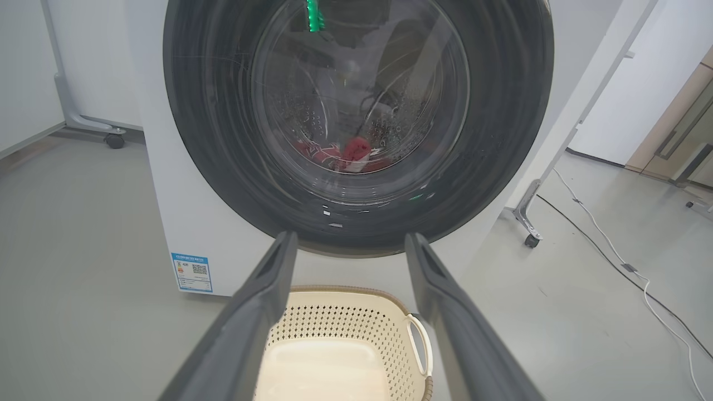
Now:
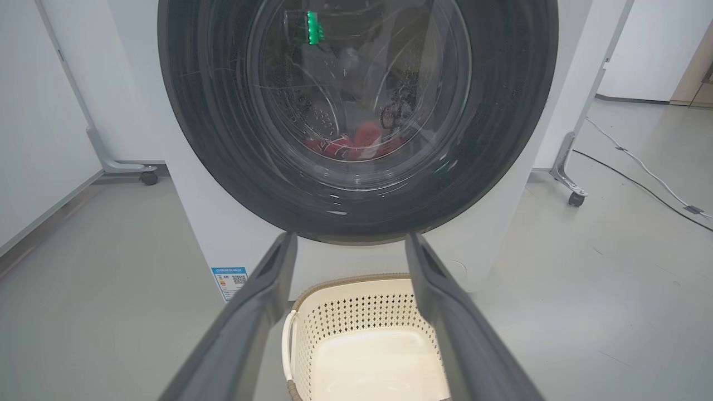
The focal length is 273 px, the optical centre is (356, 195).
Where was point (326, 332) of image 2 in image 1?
[281, 335]
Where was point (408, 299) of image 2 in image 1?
[367, 314]
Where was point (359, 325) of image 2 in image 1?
[314, 333]
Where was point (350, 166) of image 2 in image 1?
[335, 177]
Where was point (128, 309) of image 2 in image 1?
[69, 281]
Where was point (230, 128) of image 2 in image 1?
[223, 118]
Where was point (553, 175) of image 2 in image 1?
[515, 215]
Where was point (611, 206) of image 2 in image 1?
[560, 252]
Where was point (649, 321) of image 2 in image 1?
[577, 365]
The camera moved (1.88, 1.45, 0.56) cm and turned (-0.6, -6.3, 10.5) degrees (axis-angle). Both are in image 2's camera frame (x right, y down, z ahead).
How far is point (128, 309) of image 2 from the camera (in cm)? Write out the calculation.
Same point in image 1: (69, 281)
Lens distortion: too large to triangulate
Depth ≈ 57.1 cm
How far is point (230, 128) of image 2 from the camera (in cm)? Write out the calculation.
Same point in image 1: (223, 118)
Lens distortion: small
Without the rotation = (223, 118) rotated by (0.6, 6.3, -10.5) degrees = (247, 140)
Shift in x = 247 − 230 = 17 px
Pixels from centre = 247 − 356 = -109 px
Depth = (focal length × move right − pixels from centre × move ahead) / shift = (273 × 1.88 − (-109) × 0.56) / 17 = (513.24 − (-61.04)) / 17 = 574.28 / 17 = 33.8 cm
